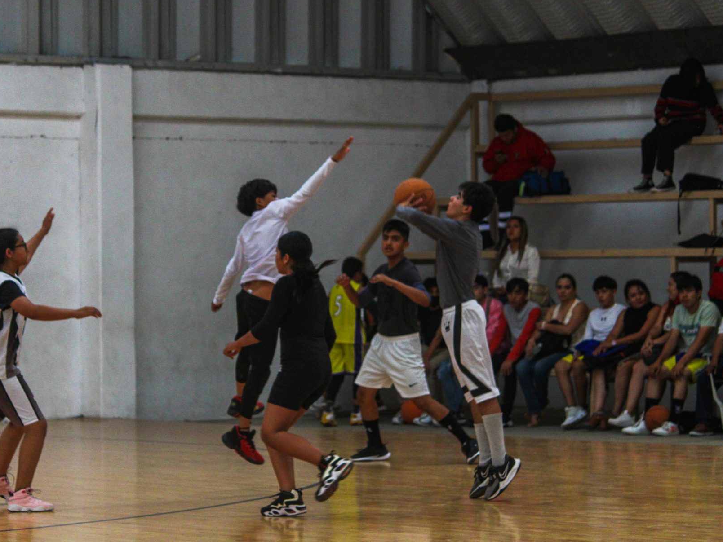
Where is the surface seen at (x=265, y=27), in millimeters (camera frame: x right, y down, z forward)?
(-900, -2285, 22889)

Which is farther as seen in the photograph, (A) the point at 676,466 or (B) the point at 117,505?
(A) the point at 676,466

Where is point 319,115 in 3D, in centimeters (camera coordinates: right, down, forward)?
(-39, -147, 2310)

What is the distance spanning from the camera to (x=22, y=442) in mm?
12351

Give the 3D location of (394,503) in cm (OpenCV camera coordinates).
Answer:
(17, 118, 1247)

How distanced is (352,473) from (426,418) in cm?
615

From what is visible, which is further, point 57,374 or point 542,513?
point 57,374

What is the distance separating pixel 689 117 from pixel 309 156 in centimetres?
374

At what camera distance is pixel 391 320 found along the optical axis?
1584 cm

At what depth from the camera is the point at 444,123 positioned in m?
24.4

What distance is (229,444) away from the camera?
45.6 feet

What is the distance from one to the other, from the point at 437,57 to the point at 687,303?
21.0ft

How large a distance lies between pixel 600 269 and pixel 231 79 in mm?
3944

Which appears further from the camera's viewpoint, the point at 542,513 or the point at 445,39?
the point at 445,39

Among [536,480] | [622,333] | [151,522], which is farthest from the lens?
[622,333]

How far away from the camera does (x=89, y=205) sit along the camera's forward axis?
21452 mm

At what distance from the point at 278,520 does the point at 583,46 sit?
12527 mm

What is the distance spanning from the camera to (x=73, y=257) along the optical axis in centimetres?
2147

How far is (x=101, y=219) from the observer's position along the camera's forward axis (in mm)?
21320

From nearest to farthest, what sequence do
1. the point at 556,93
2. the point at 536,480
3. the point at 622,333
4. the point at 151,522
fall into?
the point at 151,522 < the point at 536,480 < the point at 622,333 < the point at 556,93

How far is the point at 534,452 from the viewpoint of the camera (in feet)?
54.2

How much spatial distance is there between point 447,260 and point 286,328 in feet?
4.51

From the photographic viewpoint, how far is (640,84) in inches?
907
